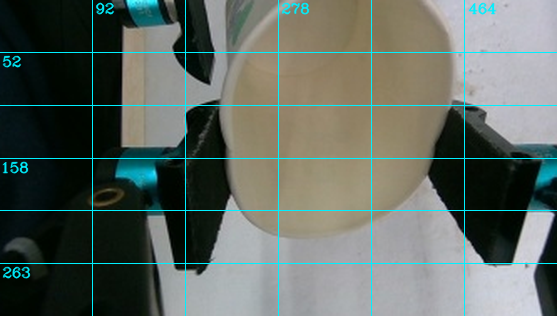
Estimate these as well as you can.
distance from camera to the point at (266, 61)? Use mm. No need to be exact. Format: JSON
{"value_mm": 142}

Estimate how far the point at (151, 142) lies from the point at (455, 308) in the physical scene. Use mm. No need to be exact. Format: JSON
{"value_mm": 181}

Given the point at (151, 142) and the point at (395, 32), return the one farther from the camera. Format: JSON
{"value": "point at (151, 142)"}

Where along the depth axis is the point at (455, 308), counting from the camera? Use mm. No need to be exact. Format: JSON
{"value_mm": 184}

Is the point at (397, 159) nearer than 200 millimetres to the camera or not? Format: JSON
{"value": true}

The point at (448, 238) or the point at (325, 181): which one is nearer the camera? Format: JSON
{"value": "point at (325, 181)"}

